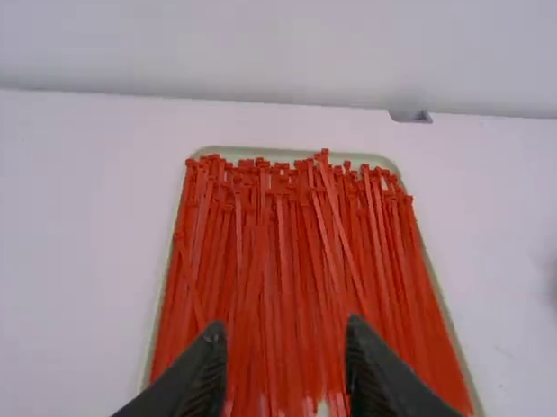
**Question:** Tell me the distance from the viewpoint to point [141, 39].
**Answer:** That's 48 cm.

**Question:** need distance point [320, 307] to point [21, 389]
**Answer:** Just about 24 cm.

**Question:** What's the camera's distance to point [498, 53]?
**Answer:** The depth is 52 cm.

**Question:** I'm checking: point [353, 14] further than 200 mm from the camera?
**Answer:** Yes

